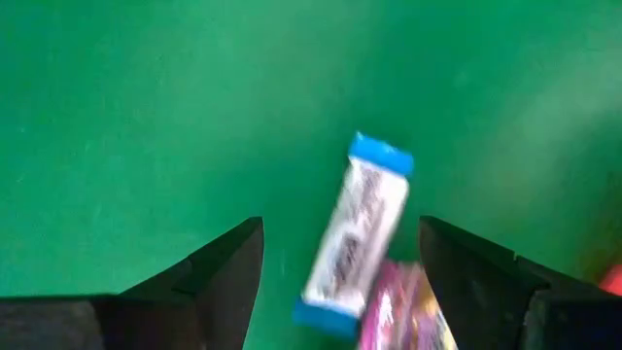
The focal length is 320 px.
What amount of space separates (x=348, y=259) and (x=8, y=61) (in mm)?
172

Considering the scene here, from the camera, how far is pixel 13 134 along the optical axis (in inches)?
5.33

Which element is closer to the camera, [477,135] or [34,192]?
[34,192]

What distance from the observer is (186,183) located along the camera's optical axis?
0.147m

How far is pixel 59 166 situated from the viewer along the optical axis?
13.8cm

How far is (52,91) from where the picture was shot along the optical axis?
0.138 metres

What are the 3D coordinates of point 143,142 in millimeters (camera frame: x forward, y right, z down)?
(144, -79, -16)

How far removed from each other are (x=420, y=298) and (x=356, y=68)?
11.6 cm

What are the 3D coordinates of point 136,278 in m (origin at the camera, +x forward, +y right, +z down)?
(0.143, -0.082, 0.046)

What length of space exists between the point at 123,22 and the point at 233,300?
0.138 m

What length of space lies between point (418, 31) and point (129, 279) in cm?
18.6

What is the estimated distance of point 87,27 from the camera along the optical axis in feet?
0.460

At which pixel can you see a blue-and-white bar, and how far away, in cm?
(354, 231), 15.0 cm

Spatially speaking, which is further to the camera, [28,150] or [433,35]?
[433,35]

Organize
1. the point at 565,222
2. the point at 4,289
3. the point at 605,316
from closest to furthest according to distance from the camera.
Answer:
the point at 605,316 < the point at 4,289 < the point at 565,222

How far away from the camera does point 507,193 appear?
17.3 centimetres

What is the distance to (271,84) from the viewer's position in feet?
0.503

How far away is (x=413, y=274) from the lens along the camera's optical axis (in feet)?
0.486
